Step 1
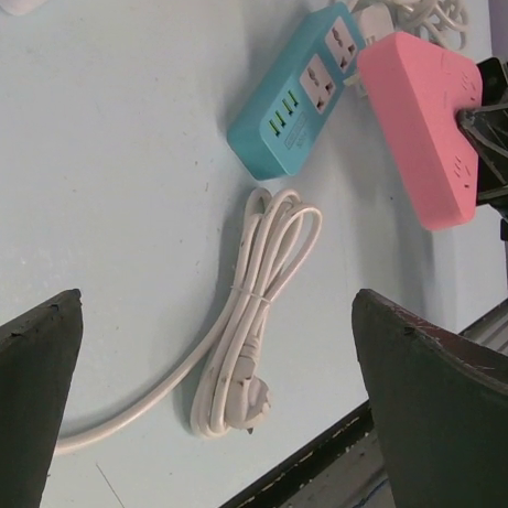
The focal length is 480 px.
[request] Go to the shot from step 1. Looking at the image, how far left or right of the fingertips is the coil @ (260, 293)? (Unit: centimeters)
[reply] right by 2.8 cm
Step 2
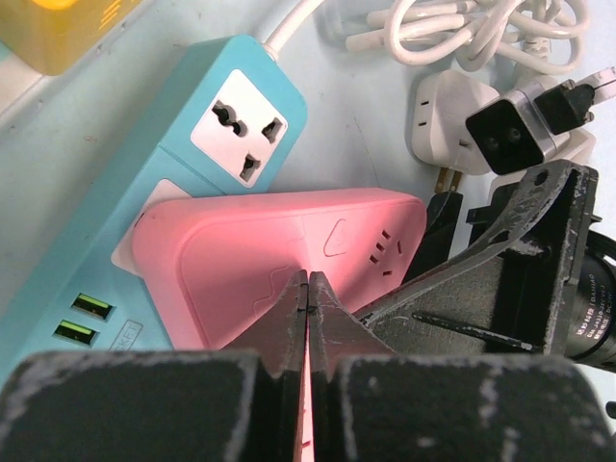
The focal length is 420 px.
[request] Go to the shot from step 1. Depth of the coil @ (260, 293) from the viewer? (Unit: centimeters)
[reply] about 31.9 cm
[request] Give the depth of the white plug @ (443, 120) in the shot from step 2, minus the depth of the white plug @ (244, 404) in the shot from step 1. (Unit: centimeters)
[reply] -4.6 cm
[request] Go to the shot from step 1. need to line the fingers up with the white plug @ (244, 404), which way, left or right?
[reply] right
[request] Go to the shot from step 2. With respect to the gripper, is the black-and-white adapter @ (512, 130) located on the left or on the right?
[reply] right
